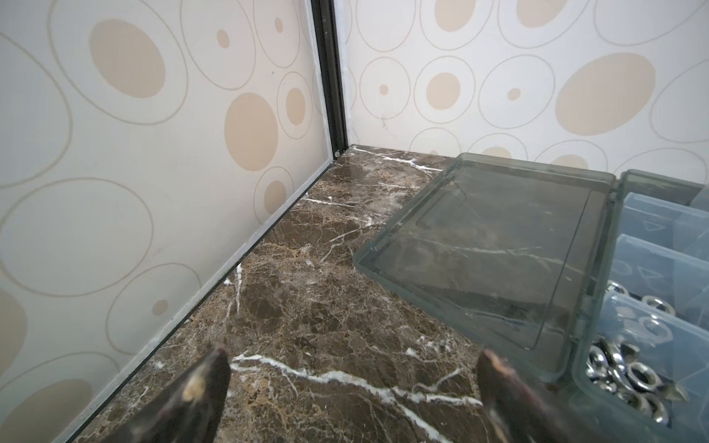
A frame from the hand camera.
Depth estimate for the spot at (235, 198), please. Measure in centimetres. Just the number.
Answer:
37.3
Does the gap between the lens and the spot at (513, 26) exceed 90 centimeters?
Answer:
nope
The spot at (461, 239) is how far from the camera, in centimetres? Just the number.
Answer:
31.6
